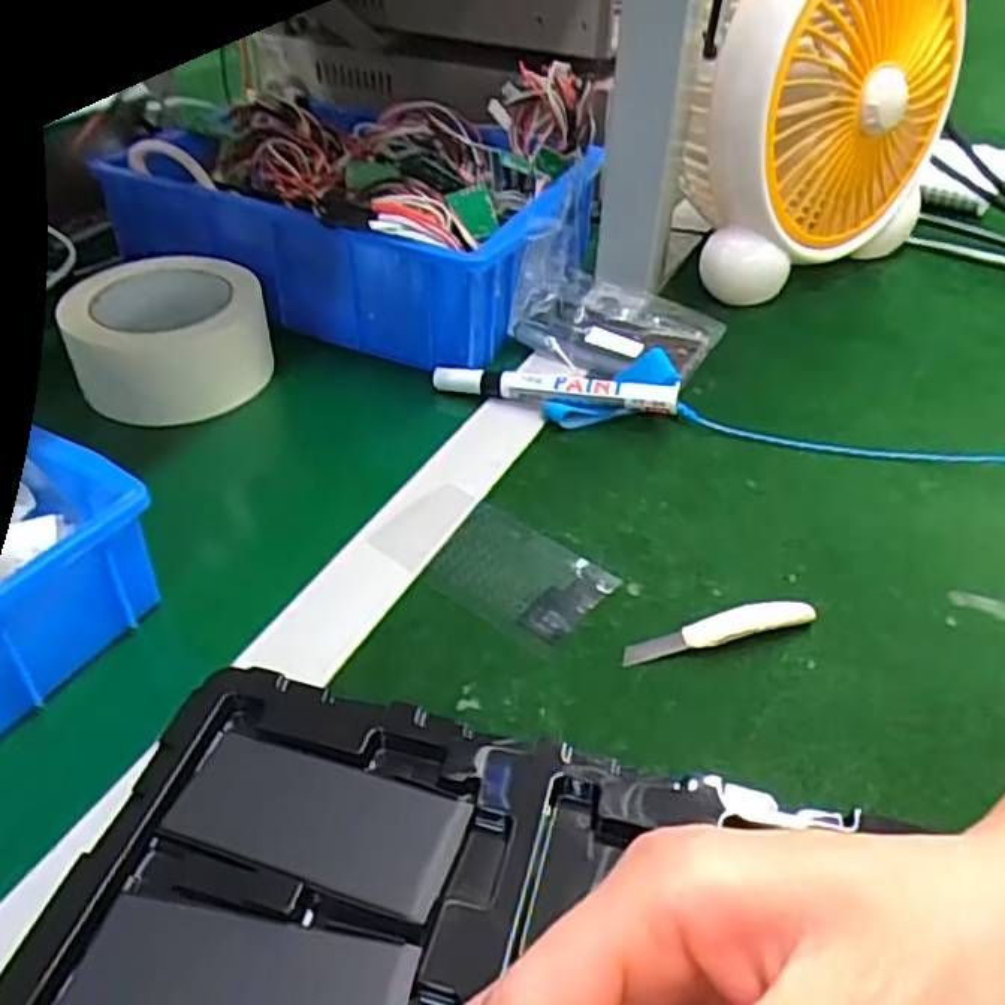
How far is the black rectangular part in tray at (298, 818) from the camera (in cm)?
29.8
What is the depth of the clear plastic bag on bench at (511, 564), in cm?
40.8
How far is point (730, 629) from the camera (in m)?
0.365
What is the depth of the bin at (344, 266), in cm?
58.4
